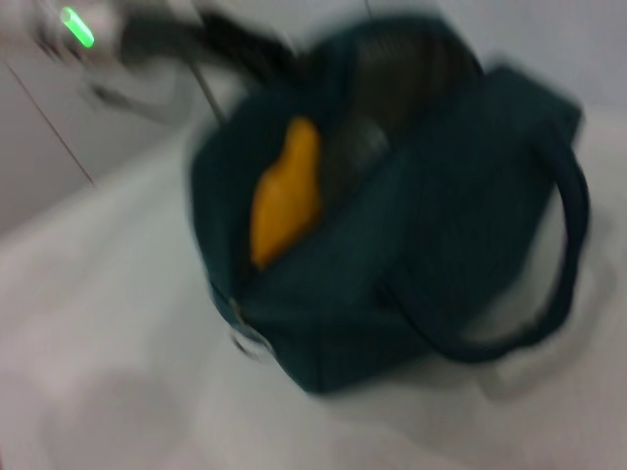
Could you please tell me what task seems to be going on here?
The robot seems to be putting items into a bag or taking them out of it.

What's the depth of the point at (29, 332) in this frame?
603 millimeters

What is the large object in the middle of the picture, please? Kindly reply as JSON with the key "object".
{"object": "dark teal bag with handles"}

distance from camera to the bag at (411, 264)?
304 millimeters

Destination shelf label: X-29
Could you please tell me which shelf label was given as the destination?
The destination shelf label is X-29.

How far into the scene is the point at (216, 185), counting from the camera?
375 millimeters

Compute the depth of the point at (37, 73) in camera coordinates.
1327 millimeters

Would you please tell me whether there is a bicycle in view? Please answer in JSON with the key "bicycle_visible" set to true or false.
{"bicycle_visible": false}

